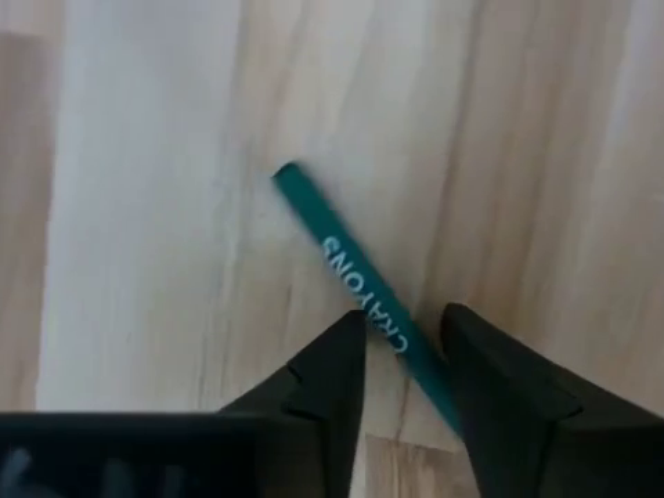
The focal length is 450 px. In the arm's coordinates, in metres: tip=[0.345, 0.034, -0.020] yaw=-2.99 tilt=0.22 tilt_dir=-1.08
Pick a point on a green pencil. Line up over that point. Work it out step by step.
Green pencil: at (364, 292)
Spot straight below the gripper: (410, 332)
Error right in the picture ≈ -0.009 m
Error up in the picture ≈ 0.013 m
Picture right, in the arm's axes = (cos(yaw), sin(yaw)) = (cos(-2.99), sin(-2.99)) = (-0.989, -0.151)
Picture up, in the arm's axes = (-sin(yaw), cos(yaw)) = (0.151, -0.989)
Move = error right × picture right + error up × picture up = -0.009 × (-0.989, -0.151) + 0.013 × (0.151, -0.989) = (0.011, -0.011) m
Goal = tip + move = (0.345, 0.034) + (0.011, -0.011) = (0.356, 0.023) m
Distance to move = √(0.011² + (-0.011)²) = 0.016 m
Lined up to begin with (within 0.02 m)? 0.016 < 0.02, so yes
